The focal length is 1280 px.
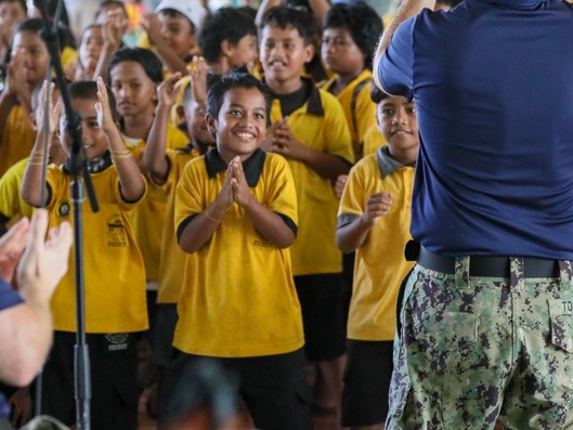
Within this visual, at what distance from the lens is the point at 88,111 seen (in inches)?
176

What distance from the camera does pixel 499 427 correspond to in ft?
15.9

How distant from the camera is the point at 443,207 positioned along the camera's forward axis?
2.95 m

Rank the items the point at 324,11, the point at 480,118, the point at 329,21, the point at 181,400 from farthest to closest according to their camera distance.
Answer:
1. the point at 324,11
2. the point at 329,21
3. the point at 181,400
4. the point at 480,118

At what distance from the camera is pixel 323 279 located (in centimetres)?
495

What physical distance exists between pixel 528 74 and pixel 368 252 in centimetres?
143

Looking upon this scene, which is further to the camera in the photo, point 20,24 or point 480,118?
point 20,24

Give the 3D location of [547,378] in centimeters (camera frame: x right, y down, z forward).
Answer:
(59, 37, 291)

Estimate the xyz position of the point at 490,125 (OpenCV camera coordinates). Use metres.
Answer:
(0.45, -0.20, 2.86)

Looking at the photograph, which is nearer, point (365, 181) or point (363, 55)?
point (365, 181)

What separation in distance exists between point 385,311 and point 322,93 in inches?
52.2

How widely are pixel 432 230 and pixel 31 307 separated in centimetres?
111

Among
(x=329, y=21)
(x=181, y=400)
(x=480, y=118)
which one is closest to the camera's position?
(x=480, y=118)

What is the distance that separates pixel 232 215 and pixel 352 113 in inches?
52.1

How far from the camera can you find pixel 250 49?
5.56 m

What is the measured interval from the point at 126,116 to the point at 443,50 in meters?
2.28

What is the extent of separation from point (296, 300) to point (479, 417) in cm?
132

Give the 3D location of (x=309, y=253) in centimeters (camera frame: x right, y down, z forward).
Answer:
(9, 15, 490)

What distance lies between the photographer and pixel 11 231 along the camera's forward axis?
7.84 ft

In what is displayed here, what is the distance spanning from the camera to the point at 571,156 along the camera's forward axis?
115 inches

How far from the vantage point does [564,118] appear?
2.88 m

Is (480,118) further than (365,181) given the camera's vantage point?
No

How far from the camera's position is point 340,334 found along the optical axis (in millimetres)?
5024
